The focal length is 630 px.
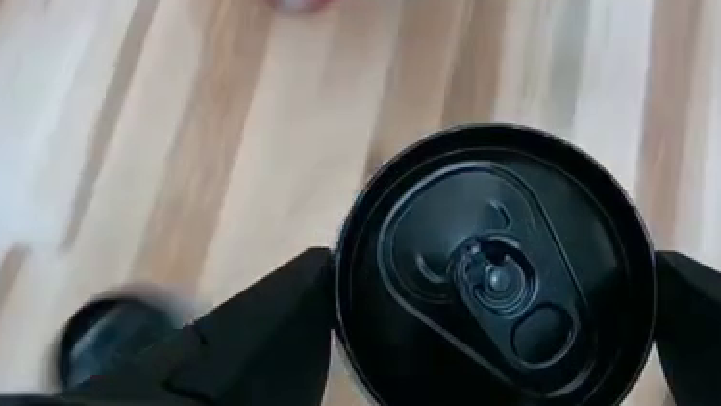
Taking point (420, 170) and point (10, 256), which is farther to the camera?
point (10, 256)

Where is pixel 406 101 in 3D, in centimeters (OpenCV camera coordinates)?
(3.3, -7.0, 42.6)

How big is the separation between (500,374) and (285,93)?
364 millimetres

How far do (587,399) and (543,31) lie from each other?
368 millimetres

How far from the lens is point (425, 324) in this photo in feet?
0.34

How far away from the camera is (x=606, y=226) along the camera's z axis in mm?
103

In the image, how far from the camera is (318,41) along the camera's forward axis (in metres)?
0.45

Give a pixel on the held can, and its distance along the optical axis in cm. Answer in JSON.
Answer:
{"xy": [491, 289], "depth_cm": 10.2}

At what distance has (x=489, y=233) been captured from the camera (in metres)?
0.10

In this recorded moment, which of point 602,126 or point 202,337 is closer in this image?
point 202,337

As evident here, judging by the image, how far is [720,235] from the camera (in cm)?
36.7

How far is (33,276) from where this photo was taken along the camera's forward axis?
1.434 ft

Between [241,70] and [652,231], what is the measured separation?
301mm

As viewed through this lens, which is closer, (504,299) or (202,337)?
(202,337)

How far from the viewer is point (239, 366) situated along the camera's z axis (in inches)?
2.71

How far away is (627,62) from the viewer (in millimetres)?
406

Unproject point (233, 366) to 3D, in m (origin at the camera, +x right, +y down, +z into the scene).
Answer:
(-0.013, 0.017, 0.068)

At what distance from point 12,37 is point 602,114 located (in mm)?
435
